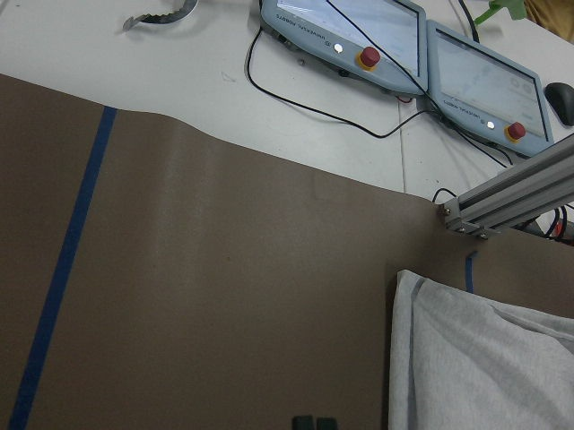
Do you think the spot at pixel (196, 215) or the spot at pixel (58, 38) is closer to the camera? the spot at pixel (196, 215)
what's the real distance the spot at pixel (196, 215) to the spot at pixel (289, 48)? 0.386 m
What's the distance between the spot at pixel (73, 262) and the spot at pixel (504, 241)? 0.478 m
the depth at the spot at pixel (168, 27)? 0.558 m
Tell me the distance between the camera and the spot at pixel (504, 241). 0.519 m
